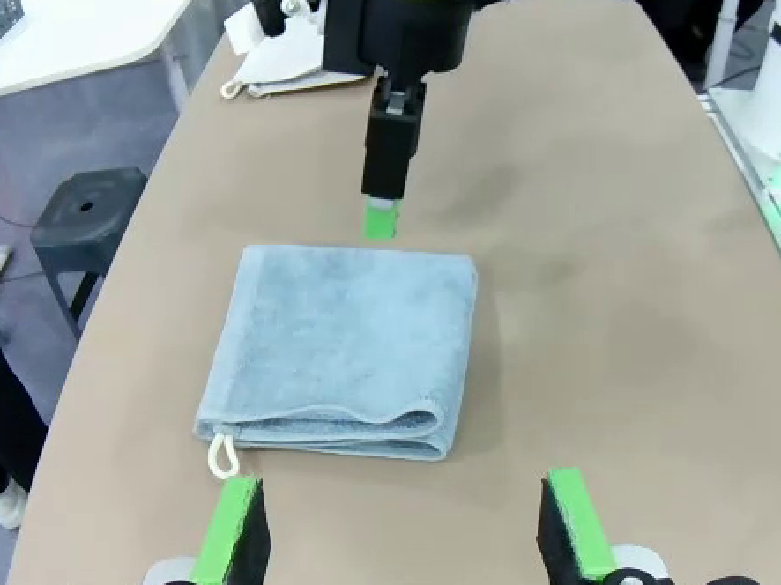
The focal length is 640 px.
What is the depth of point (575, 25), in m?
0.758
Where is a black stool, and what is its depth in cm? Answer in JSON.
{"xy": [90, 217], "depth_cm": 133.8}
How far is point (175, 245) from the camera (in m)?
0.550
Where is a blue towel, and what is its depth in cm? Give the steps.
Pixel: (344, 351)
Edges: (218, 339), (468, 360)
Size in the image = sqrt((468 - 218)^2 + (360 - 339)^2) = 251 px
Real size ≈ 17.9 cm
Distance = focal length * real size / size in the image = 640 * 17.9 / 251 = 45.6 cm
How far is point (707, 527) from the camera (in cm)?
35.4
